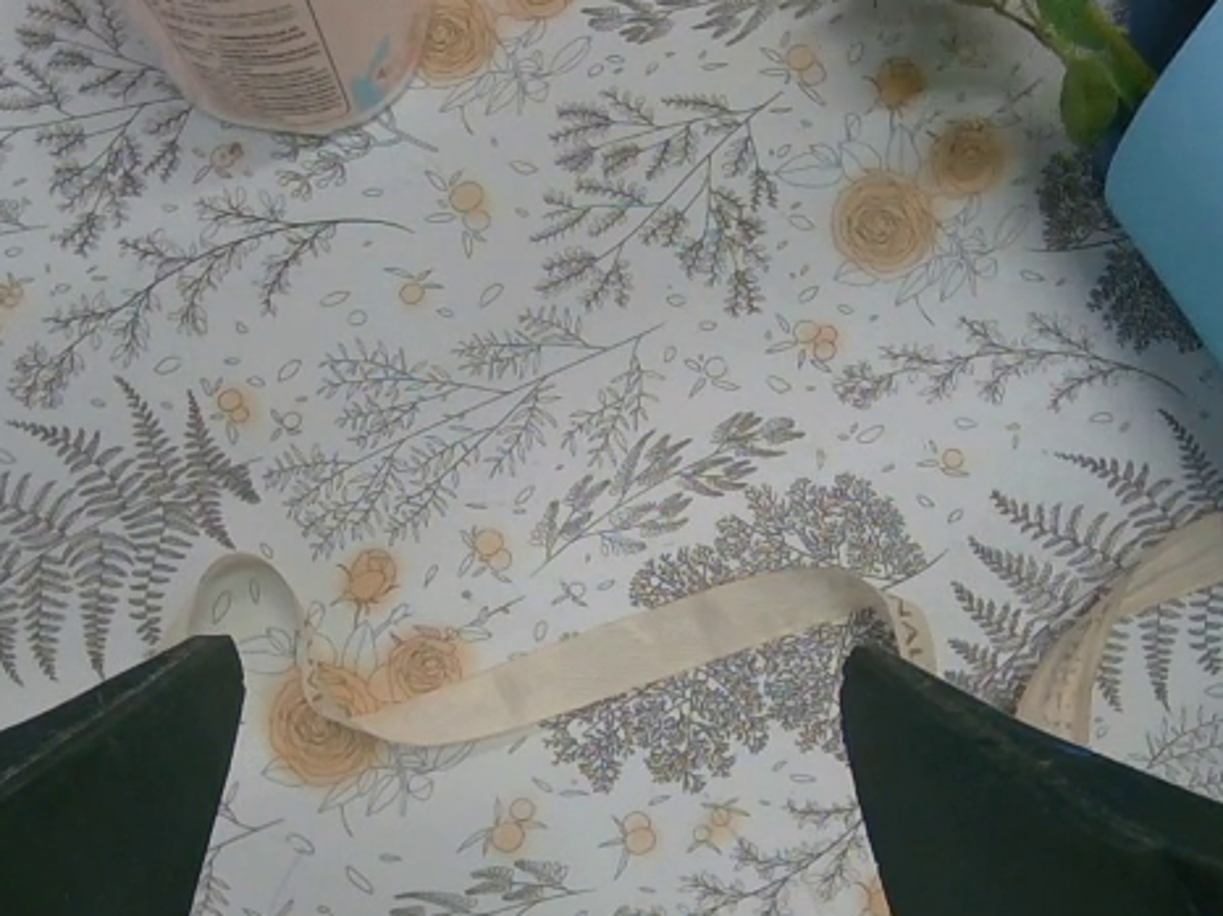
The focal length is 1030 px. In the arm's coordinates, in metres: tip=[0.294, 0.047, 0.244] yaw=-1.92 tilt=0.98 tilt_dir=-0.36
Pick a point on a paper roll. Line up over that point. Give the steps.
Paper roll: at (284, 9)
Spot straight below the gripper: (536, 654)
Offset right in the image ~ -0.076 m
Offset up in the image ~ 0.192 m
Image right, in the arm's axes = (cos(yaw), sin(yaw)) = (cos(-1.92), sin(-1.92)) = (-0.342, -0.940)
Image up, in the arm's axes = (-sin(yaw), cos(yaw)) = (0.940, -0.342)
Move = offset right * image right + offset up * image up = -0.076 * (-0.342, -0.940) + 0.192 * (0.940, -0.342) = (0.206, 0.006) m
New position = tip + move = (0.294, 0.047) + (0.206, 0.006) = (0.500, 0.053) m
Length of the move = sqrt(0.206**2 + 0.006**2) = 0.206 m
Already lined up (within 0.02 m)? 0.206 >= 0.02, so no
